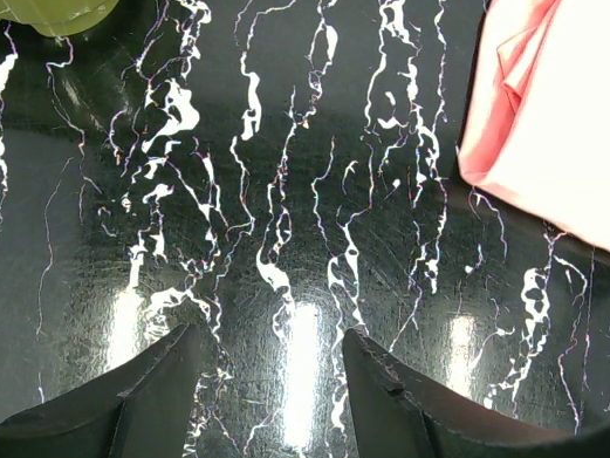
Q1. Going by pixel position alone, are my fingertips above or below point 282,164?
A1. Below.

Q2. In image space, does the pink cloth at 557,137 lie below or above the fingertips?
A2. Above.

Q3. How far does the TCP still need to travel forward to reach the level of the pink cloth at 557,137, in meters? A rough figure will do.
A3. 0.22 m.

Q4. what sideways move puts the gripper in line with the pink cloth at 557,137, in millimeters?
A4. Right 209 mm.

